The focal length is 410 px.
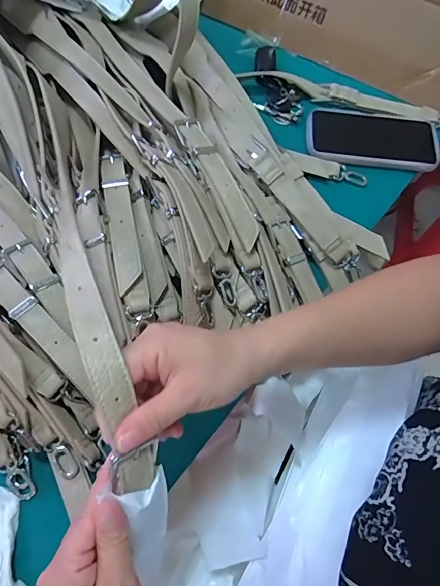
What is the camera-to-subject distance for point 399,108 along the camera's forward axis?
58.2 cm

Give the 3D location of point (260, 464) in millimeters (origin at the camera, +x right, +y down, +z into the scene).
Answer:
(45, 197, 449)

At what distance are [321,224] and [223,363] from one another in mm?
259

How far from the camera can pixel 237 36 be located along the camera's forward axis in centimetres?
64.8

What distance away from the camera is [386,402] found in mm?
447

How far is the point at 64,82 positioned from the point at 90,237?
0.742 feet

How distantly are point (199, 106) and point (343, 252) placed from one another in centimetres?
25.1

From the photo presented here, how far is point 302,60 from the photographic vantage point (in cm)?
64.0

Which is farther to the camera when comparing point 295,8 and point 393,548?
point 295,8

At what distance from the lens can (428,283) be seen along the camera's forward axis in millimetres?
322

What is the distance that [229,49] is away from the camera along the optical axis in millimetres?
642

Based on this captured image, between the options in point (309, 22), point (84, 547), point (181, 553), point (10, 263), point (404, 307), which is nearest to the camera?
point (84, 547)

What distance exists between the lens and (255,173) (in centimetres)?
47.2

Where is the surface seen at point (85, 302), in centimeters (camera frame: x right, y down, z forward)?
(-8.8, 0.8, 26.3)

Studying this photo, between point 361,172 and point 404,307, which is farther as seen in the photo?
point 361,172

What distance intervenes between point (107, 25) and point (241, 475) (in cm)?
60.4

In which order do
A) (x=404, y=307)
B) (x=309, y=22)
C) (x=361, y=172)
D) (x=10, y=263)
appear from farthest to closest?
(x=309, y=22), (x=361, y=172), (x=10, y=263), (x=404, y=307)

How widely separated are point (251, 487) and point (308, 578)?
0.103 metres

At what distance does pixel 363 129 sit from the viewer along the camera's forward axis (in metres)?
0.581

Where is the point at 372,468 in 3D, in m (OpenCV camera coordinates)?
(0.148, 0.173, 0.388)

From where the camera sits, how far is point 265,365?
279 mm

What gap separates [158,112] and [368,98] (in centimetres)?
30.6

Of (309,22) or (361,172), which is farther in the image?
(309,22)
